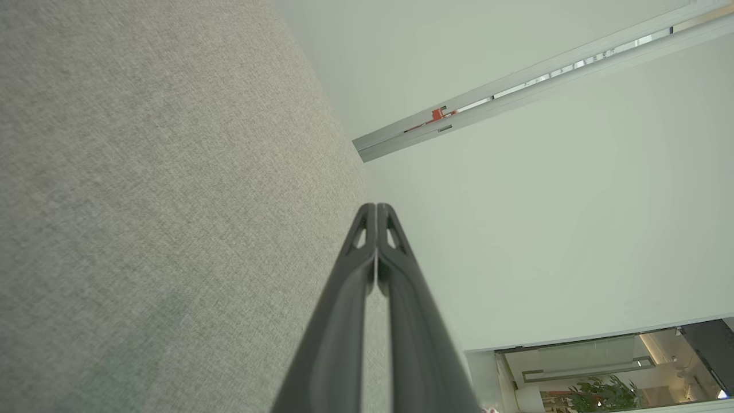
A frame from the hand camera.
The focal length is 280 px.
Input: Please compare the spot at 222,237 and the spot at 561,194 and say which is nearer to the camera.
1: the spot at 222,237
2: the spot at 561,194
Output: 1
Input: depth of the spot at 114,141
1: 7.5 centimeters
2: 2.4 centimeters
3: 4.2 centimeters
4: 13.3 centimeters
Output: 4
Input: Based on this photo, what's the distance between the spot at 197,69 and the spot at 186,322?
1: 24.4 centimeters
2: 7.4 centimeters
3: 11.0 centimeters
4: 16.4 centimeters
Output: 4
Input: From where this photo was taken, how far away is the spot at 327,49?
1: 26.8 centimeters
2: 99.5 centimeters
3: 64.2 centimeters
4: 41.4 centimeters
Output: 3
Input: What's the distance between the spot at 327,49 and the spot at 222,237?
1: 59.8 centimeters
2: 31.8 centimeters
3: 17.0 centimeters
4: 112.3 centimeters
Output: 1
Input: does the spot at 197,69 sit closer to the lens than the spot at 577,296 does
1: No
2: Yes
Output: 2
